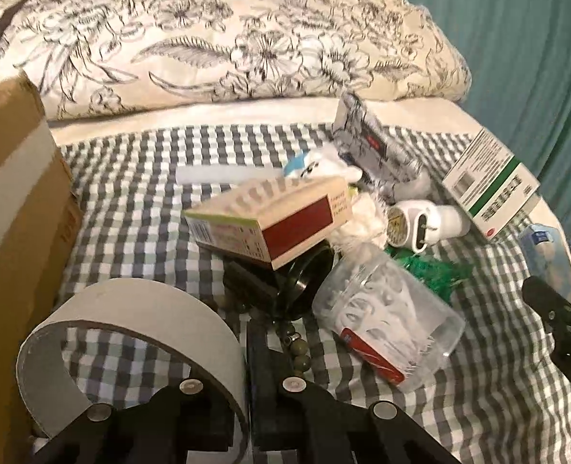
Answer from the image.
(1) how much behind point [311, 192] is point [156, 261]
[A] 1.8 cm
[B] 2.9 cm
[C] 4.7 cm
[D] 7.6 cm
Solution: [C] 4.7 cm
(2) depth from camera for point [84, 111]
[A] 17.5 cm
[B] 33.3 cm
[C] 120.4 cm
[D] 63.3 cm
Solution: [B] 33.3 cm
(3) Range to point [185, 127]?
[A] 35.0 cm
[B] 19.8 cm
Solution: [A] 35.0 cm
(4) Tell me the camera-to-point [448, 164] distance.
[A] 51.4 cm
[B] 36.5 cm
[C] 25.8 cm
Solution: [B] 36.5 cm
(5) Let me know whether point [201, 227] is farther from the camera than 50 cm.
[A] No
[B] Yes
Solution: [A] No
